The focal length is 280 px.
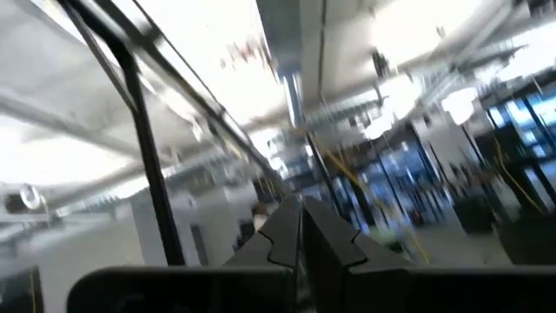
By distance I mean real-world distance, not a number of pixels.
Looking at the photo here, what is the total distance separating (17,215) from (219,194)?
299.9cm

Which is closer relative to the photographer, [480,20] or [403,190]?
[480,20]

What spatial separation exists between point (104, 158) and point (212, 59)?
2310 mm

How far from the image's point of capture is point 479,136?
15.282ft

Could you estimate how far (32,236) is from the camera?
4.435 metres

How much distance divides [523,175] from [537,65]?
168.2cm

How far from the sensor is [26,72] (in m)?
2.487

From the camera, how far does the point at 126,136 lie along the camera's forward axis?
12.231ft

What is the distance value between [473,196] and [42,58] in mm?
5883

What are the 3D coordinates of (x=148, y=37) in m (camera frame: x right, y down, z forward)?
(-0.726, -0.692, 1.600)

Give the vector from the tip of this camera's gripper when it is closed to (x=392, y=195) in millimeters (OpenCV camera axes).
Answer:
(2235, 682, 5322)

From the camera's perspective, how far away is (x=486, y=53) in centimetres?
379.1

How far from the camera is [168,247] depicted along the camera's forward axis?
74.6 cm

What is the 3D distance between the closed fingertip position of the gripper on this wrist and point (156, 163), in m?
0.816

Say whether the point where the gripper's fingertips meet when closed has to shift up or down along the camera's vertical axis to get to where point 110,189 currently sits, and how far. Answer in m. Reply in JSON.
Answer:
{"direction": "down", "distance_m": 0.467}

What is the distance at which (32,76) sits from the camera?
2534mm

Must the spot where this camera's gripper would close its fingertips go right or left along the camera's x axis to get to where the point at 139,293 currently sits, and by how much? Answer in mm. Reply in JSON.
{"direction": "left", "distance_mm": 28}

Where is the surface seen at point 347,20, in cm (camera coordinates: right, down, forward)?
(78.9, -151.9, 307.5)

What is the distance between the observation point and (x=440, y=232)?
4985 mm

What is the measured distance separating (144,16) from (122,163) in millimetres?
3250

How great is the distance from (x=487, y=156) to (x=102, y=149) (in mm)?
5830

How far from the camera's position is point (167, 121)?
3.663 m

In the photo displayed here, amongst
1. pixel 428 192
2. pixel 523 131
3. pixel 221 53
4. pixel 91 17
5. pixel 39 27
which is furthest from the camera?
pixel 428 192

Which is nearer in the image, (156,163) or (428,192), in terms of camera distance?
(156,163)

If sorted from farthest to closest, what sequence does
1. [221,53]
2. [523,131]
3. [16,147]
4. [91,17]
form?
[523,131] → [16,147] → [221,53] → [91,17]

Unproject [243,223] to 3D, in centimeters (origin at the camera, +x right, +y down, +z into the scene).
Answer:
(-60.3, 120.9, 525.3)

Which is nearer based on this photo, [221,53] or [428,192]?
[221,53]
